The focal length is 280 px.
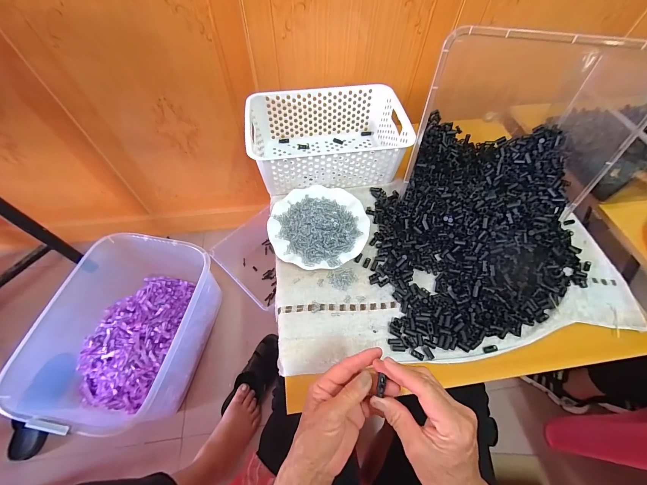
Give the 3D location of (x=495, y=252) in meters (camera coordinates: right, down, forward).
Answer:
(0.287, 0.017, 0.467)

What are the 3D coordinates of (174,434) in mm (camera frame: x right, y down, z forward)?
(-409, 527, 768)

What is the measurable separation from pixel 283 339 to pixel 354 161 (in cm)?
33.7

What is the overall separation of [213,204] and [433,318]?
0.842 m

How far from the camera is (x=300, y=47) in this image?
23.97 inches

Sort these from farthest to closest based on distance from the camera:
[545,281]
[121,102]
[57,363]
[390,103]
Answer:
[57,363] → [121,102] → [390,103] → [545,281]

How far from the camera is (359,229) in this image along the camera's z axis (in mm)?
522

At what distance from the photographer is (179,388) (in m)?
0.785

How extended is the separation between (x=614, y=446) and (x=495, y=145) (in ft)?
2.384

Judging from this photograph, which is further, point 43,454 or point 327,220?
point 43,454

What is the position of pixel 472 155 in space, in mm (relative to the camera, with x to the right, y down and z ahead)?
(306, -178, 573)

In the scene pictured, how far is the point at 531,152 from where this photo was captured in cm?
53.0

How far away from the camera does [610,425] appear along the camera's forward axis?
0.645m

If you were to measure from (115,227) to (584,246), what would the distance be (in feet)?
4.359

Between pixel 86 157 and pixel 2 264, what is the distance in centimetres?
61.3

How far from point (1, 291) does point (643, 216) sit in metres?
1.771

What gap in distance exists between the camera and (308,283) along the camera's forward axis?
48.2 centimetres

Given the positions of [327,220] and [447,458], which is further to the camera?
[327,220]

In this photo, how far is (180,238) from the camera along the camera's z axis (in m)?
1.106

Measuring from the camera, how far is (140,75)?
62.2cm

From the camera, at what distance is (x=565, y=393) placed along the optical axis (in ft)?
2.543

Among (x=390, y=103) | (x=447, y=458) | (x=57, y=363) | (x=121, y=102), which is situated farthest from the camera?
(x=57, y=363)
